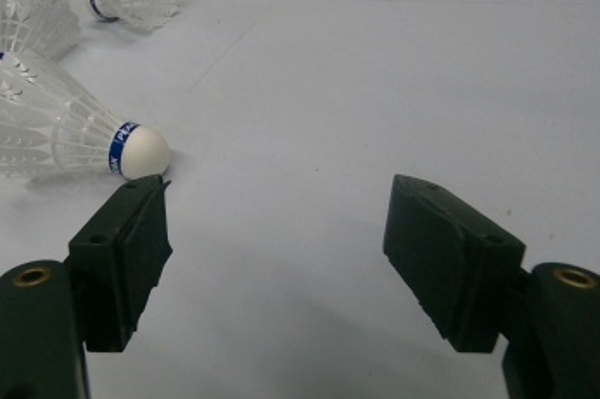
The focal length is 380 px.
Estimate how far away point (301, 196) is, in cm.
16.0
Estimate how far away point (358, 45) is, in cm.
23.3
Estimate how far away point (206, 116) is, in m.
0.210
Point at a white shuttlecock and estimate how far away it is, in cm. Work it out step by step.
Pixel: (135, 4)
Opposite edges: (90, 6), (175, 6)
Apparent span = 175 - 90 = 85 px
Real span: about 7.1 cm
Distance from the camera = focal length * real span / apparent span = 380 * 7.1 / 85 = 31.7 cm
